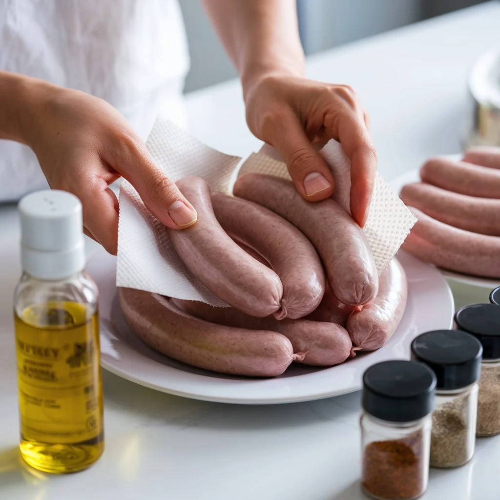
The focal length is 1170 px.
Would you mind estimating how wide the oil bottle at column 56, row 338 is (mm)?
52 millimeters
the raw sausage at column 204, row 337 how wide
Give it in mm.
33 millimeters
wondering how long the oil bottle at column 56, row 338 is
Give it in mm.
178 millimeters
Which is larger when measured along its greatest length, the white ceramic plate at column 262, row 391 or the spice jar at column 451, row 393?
the white ceramic plate
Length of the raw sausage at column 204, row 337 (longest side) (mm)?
129 millimeters
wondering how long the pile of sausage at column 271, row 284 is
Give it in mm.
218 millimeters
